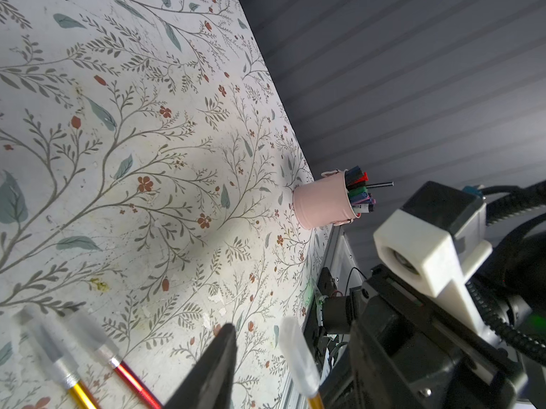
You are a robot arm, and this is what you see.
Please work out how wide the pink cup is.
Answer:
11.2 cm
